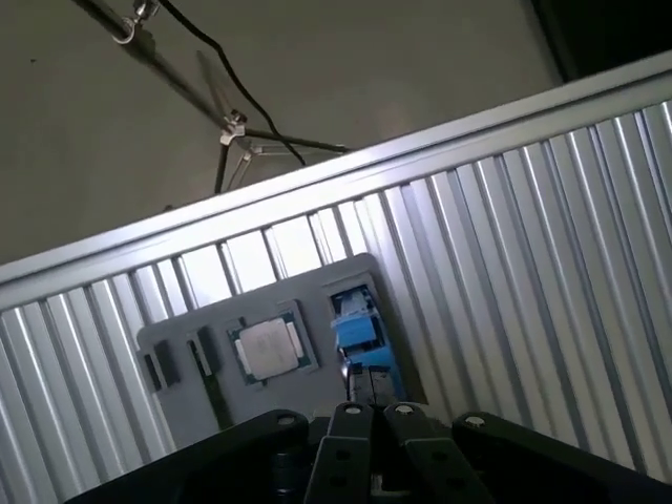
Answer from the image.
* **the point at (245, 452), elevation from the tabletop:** 25 cm
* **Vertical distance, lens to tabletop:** 34 cm
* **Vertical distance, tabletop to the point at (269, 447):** 25 cm
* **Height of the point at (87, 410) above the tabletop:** 0 cm
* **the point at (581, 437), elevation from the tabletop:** 0 cm
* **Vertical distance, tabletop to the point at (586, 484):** 26 cm
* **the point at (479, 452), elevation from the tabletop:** 24 cm
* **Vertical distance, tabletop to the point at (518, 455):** 25 cm
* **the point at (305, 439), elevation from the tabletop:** 24 cm
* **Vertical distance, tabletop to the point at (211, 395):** 3 cm
